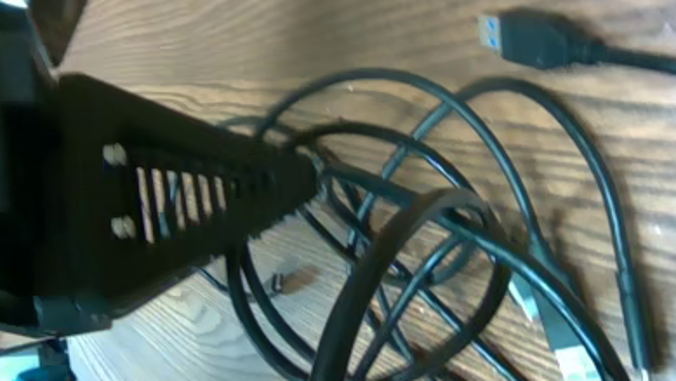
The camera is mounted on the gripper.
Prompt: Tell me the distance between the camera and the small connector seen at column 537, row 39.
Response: 172 mm

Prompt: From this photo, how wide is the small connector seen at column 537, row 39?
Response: 16 mm

